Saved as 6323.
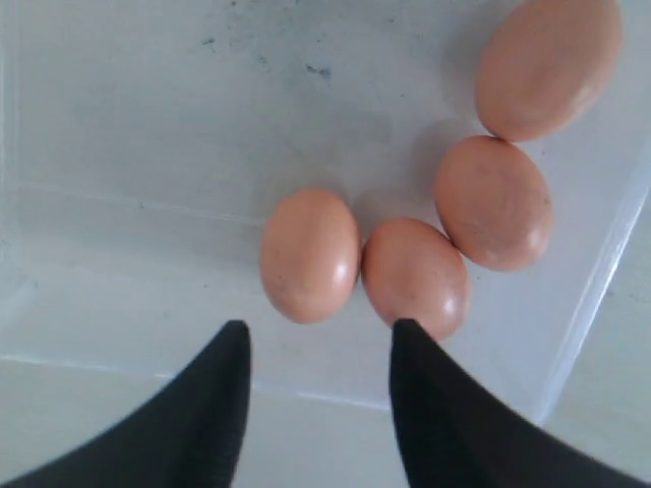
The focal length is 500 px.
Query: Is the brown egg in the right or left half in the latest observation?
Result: Right.
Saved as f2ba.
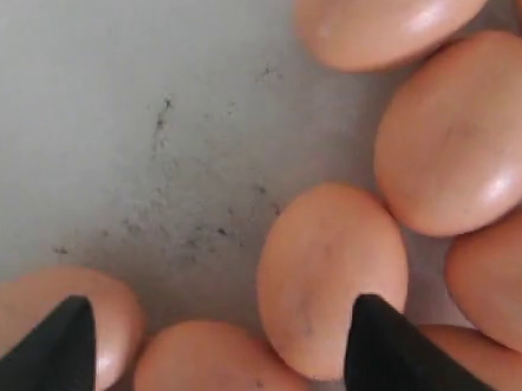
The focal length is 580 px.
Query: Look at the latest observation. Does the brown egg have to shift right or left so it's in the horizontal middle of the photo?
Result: Left.
